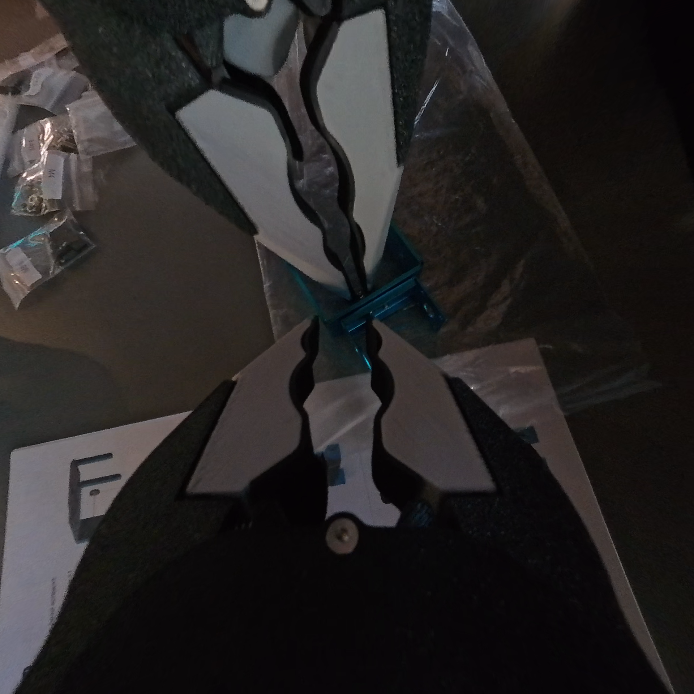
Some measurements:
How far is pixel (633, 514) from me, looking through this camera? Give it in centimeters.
12.9 cm
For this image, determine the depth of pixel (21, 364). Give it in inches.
6.8 in
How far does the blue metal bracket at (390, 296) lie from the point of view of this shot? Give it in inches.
5.8 in
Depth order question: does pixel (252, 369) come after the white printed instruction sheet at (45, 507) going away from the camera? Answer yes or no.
no
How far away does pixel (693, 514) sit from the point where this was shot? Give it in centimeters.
12.7 cm
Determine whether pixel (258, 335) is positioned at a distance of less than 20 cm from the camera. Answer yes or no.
yes
